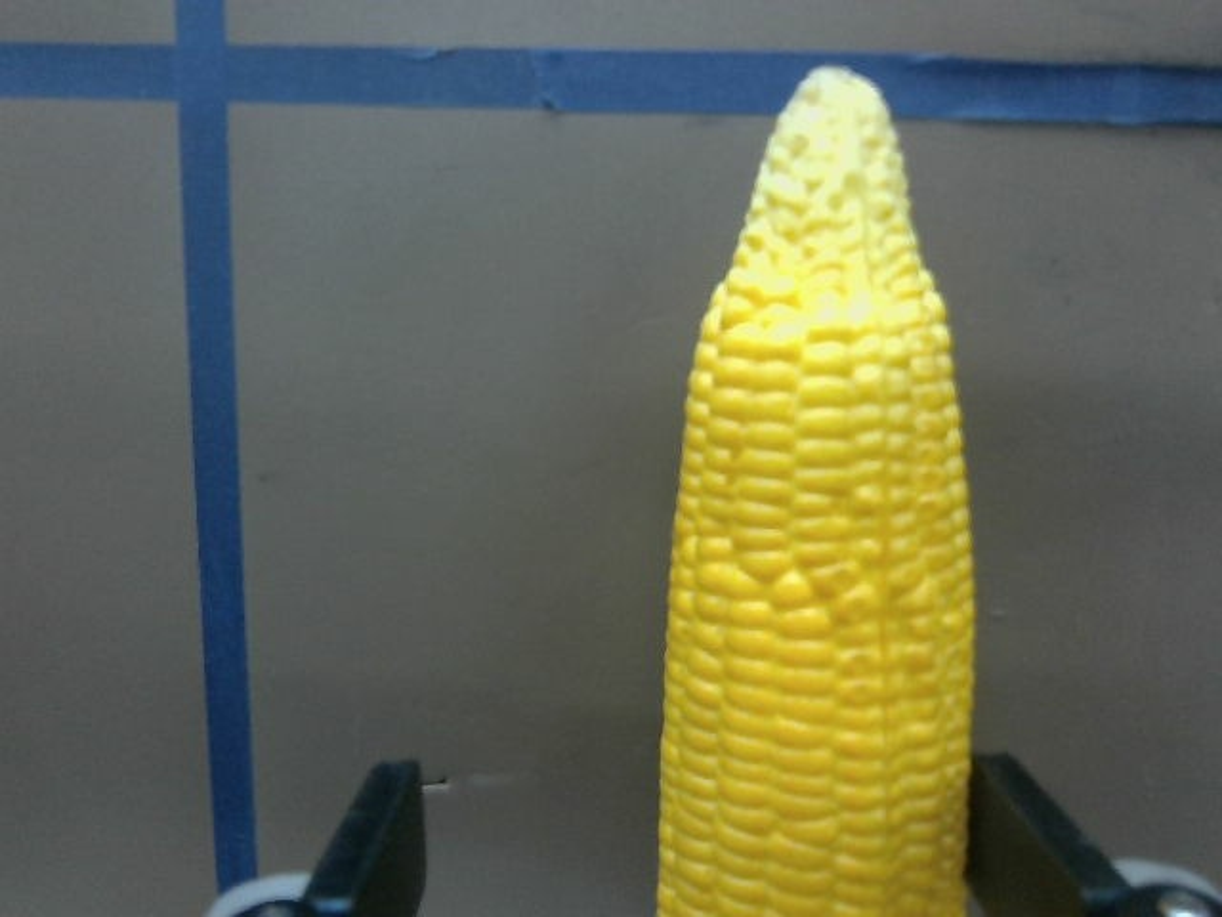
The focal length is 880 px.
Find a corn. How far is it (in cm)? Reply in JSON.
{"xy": [821, 625], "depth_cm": 12.1}
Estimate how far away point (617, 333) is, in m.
0.162
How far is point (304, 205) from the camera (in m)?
0.166
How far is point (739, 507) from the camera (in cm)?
12.5
